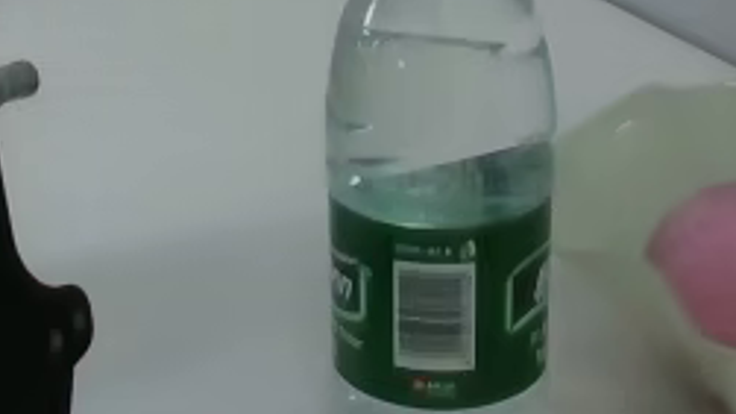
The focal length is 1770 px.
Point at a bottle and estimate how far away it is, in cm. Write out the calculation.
Position in the image: (444, 110)
Edge pixels: (329, 152), (552, 152)
Size in pixels = 552 - 329 = 223 px
Physical size: about 5.7 cm
Depth = focal length * physical size / size in pixels = 1770 * 5.7 / 223 = 45.2 cm
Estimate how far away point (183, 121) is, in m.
0.754
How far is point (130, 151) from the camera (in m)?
0.728
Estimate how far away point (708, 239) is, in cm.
50.6
